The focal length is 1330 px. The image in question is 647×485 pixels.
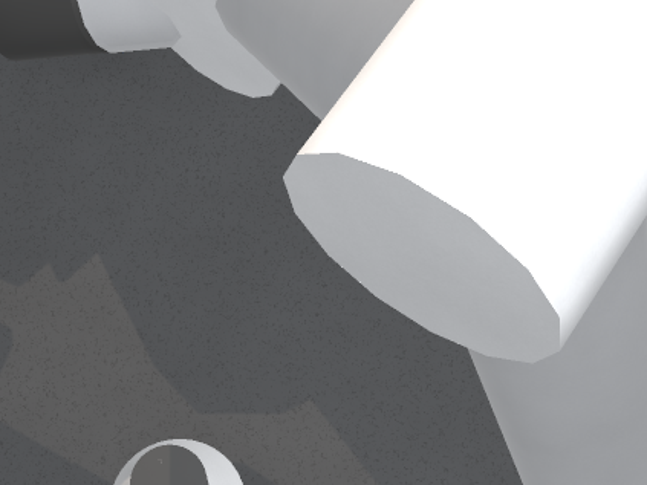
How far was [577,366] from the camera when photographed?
1.037 ft

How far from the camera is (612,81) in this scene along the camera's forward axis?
0.841 ft

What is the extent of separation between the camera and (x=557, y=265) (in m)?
0.25

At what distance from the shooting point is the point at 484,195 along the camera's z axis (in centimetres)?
24.3

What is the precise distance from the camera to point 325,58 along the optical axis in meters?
0.33

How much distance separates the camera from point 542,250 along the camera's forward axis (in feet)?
0.81

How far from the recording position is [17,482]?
66.2cm

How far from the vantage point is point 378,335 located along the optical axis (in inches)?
27.45

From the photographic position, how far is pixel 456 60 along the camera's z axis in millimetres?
256
